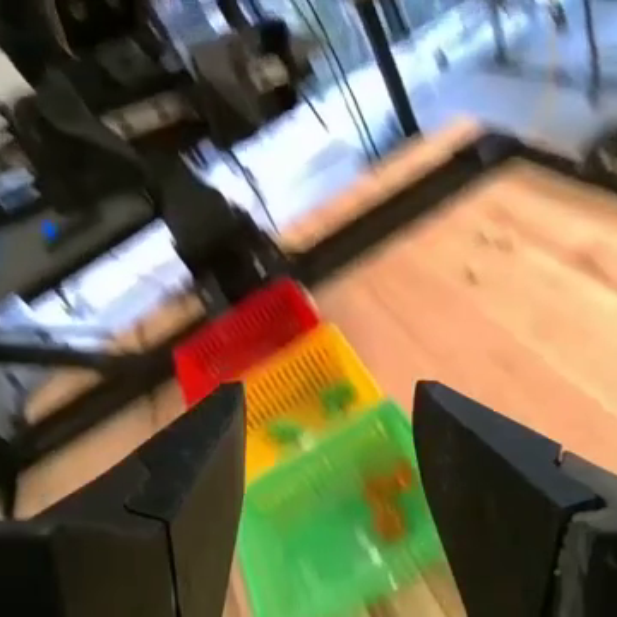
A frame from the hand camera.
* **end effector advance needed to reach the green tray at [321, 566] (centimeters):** 22.1
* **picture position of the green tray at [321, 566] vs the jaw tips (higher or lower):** lower
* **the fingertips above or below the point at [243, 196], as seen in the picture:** below
